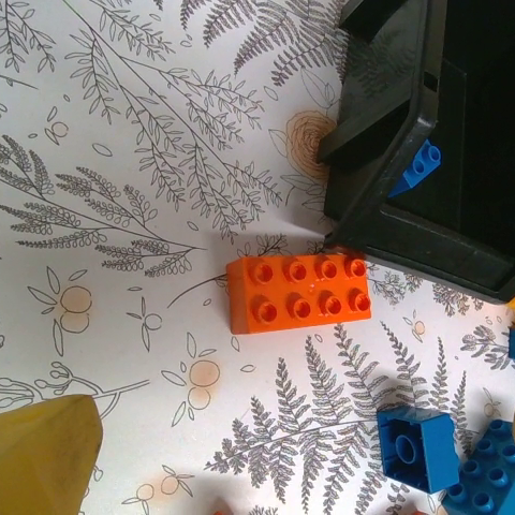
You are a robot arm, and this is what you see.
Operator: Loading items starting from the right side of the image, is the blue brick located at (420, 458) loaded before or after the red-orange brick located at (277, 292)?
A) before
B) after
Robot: A) before
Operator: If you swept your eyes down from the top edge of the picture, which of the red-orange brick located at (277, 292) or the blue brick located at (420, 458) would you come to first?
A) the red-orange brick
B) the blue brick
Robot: A) the red-orange brick
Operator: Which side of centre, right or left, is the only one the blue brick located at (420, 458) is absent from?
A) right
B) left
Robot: B) left
